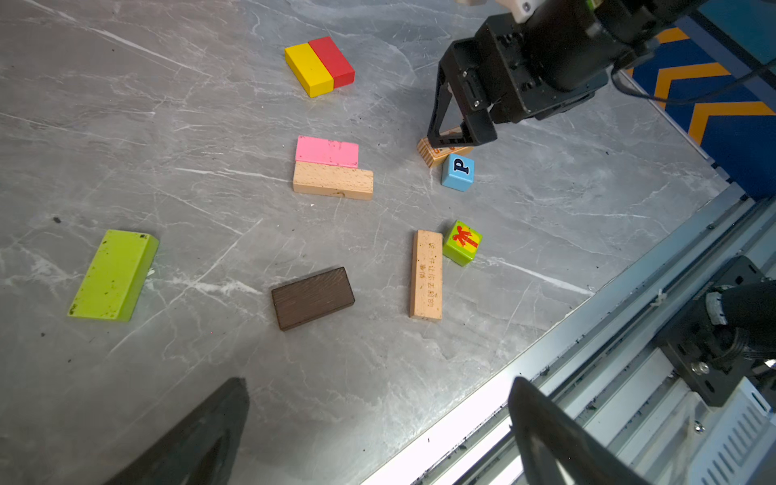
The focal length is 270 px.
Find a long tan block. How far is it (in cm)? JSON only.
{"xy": [427, 275], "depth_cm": 24.0}
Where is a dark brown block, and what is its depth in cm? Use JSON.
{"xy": [312, 298], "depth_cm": 21.5}
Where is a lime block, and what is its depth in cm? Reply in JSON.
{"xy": [113, 275], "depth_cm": 19.5}
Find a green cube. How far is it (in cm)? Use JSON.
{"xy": [462, 243], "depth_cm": 25.4}
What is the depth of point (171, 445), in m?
0.064
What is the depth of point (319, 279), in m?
0.221
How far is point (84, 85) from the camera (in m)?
0.262
